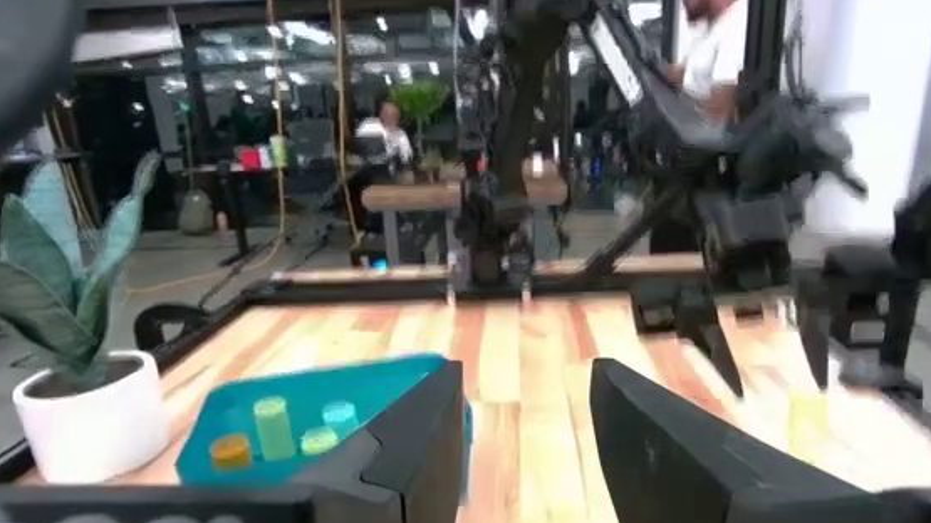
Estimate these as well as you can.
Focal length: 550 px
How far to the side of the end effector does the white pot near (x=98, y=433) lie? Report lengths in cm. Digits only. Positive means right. -30.8
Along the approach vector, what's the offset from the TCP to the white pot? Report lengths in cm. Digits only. 25.3
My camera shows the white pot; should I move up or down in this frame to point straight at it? down
